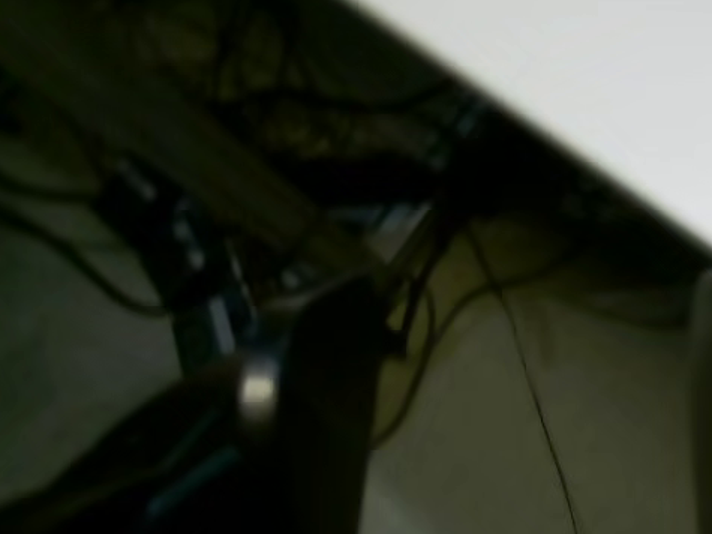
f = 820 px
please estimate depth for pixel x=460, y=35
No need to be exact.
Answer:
0.2 meters
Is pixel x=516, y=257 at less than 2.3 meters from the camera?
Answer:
yes
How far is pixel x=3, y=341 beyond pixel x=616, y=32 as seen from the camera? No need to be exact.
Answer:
1.1 meters
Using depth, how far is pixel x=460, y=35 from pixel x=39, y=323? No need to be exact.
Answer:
1.2 meters
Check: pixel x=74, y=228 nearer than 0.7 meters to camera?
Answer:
no
